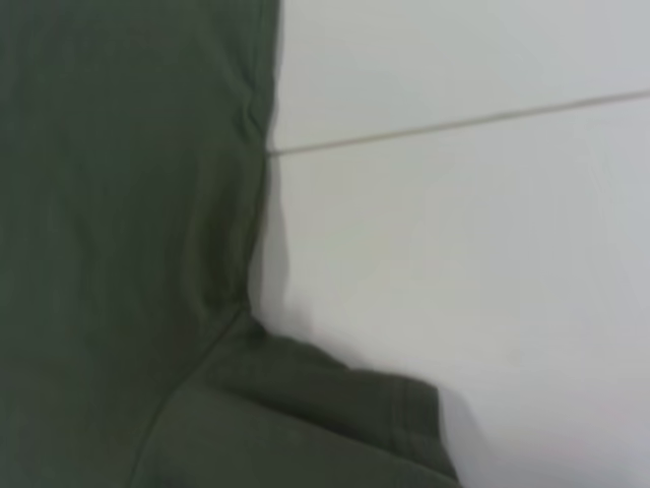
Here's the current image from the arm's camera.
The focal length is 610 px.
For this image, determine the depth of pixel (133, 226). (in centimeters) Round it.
36 cm

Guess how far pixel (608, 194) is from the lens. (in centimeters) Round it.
31 cm

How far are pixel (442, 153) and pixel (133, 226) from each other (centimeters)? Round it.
18 cm

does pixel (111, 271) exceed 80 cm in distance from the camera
nope

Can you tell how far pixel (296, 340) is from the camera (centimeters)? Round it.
30 cm

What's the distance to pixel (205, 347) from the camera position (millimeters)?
311 mm

